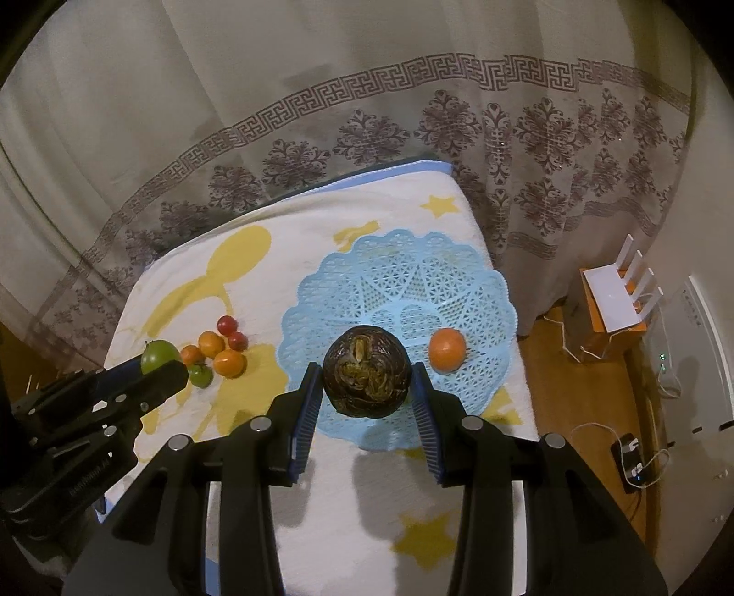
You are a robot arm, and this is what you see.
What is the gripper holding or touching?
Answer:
A dark brown round fruit
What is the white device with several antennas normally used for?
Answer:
Providing a wireless internet connection
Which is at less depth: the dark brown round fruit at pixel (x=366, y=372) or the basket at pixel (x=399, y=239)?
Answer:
dark brown round fruit
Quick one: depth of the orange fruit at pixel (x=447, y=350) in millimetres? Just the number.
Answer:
232
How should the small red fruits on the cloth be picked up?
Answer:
Grip them gently so they don't get squashed or roll away.
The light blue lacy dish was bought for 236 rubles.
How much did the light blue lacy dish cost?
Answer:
The light blue lacy dish cost 236 rubles.
